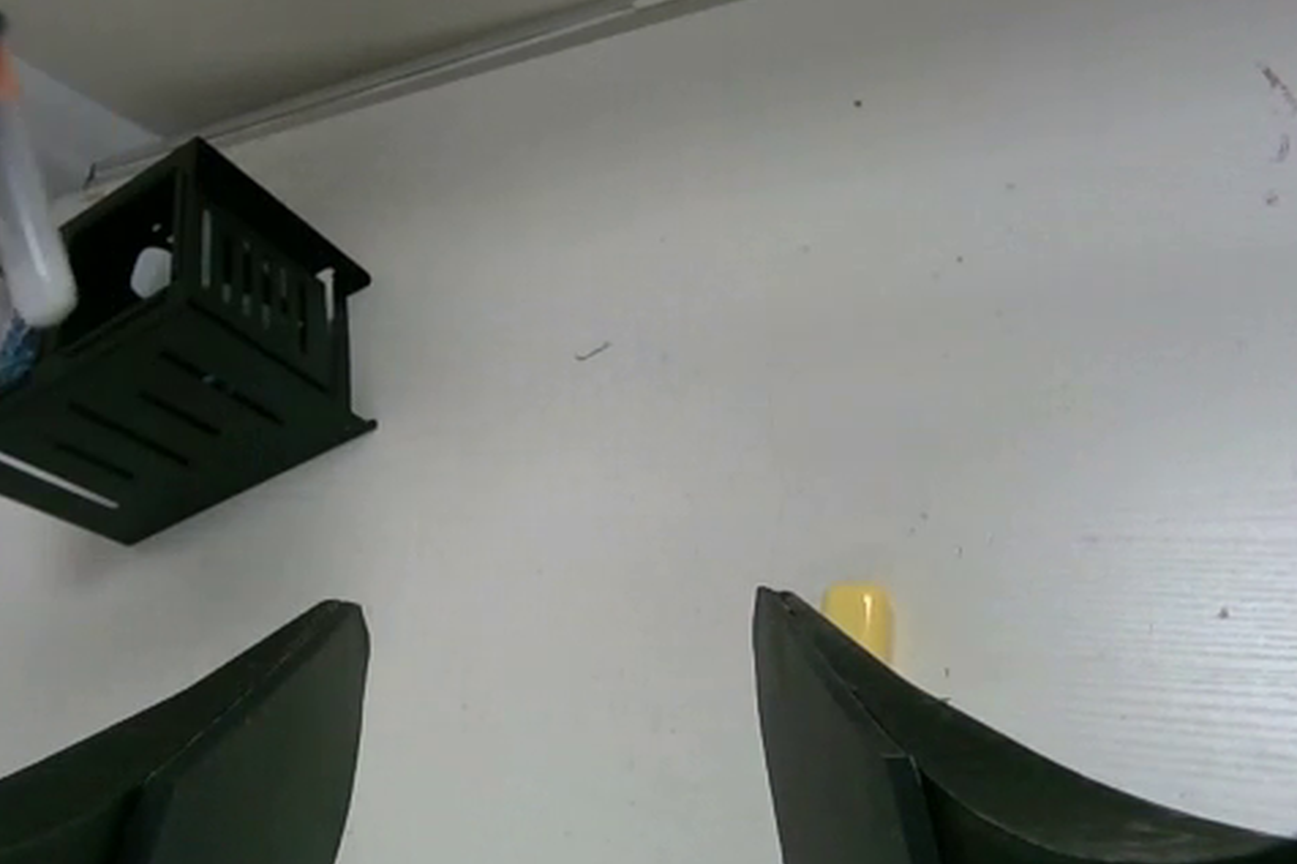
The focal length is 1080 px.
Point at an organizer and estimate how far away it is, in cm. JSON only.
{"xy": [156, 391], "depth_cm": 51.5}
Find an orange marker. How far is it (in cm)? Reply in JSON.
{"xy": [6, 203], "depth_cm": 34.8}
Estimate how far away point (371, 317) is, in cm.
60.0
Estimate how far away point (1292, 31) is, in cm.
39.8
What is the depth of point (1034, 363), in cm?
39.7
